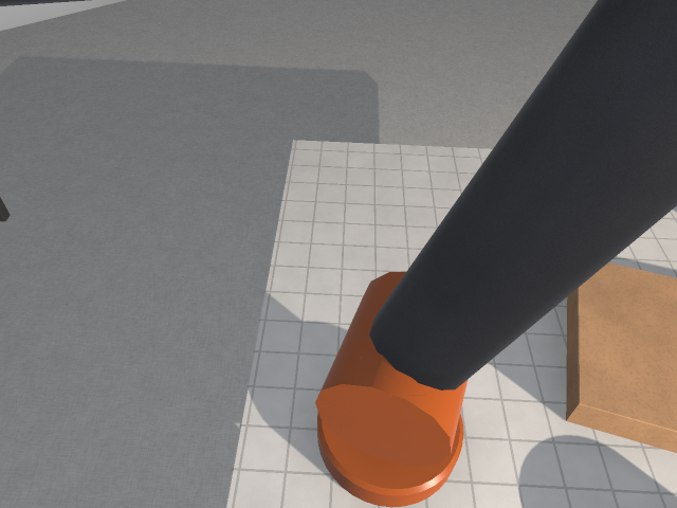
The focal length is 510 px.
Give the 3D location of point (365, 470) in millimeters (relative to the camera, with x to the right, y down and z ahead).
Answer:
(23, 182, 432)

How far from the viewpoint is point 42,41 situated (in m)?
2.41

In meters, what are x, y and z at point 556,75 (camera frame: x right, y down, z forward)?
(0.087, -0.071, 0.206)

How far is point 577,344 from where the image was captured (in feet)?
1.74

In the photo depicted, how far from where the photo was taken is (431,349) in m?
0.31

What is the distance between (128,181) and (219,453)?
1014mm

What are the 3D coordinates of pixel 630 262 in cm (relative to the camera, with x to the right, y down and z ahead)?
(37.3, 1.2, 65.9)

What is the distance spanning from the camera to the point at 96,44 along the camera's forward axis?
240.5cm

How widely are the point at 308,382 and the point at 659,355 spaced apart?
356 mm

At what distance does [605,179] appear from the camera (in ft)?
0.65

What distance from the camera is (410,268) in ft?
1.07

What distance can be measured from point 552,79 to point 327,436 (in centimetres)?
34.8

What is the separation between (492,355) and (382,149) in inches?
21.82

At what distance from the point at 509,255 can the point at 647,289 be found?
434 millimetres

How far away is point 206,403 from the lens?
1162mm

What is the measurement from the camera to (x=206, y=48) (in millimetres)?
2412

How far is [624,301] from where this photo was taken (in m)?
0.57
